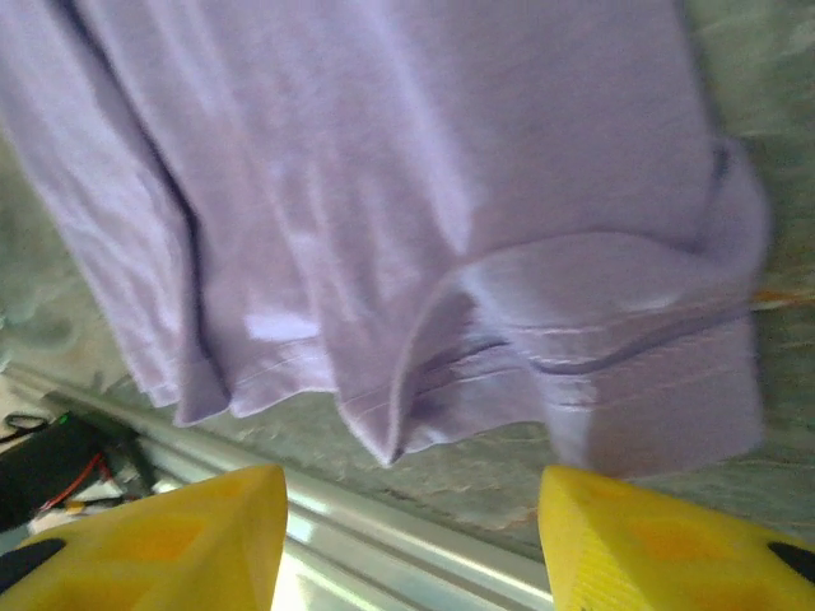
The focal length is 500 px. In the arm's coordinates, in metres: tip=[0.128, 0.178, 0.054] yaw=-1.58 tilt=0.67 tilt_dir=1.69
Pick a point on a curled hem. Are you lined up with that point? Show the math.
Curled hem: pixel (420, 382)
Where the gripper would land if lowered straight down: (519, 379)
Gap right in the image ≈ -0.025 m
Gap up in the image ≈ -0.010 m
Image right, in the arm's axes = (cos(yaw), sin(yaw)) = (cos(-1.58), sin(-1.58)) = (-0.009, -1.000)
Image up, in the arm's axes = (-sin(yaw), cos(yaw)) = (1.000, -0.009)
Move = gap right * image right + gap up * image up = -0.025 * (-0.009, -1.000) + (-0.010) * (1.000, -0.009) = (-0.010, 0.025) m
New position = tip + move = (0.128, 0.178) + (-0.010, 0.025) = (0.118, 0.203) m
Distance to move = sqrt((-0.010)^2 + 0.025^2) = 0.027 m
Lined up (within 0.02 m)? 0.027 >= 0.02, so no
